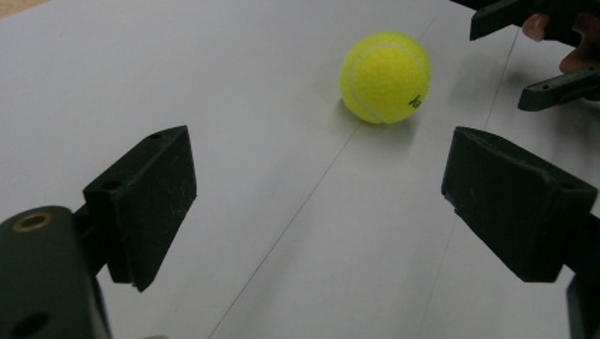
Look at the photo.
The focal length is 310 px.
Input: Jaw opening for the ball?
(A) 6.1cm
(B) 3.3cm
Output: A
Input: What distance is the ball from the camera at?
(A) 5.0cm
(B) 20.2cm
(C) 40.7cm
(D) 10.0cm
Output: B
